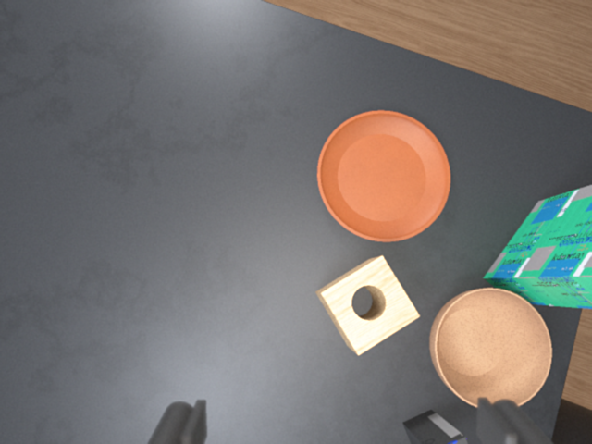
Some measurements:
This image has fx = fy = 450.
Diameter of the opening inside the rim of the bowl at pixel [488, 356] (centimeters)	11.0
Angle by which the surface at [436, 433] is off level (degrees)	90
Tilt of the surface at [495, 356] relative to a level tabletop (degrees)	1
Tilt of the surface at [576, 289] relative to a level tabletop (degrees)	90
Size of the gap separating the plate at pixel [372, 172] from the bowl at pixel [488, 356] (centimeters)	7.5
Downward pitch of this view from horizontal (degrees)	82
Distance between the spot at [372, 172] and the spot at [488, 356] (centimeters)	23.0
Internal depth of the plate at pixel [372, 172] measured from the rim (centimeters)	1.1
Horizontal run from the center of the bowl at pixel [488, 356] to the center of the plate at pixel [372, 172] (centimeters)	19.9
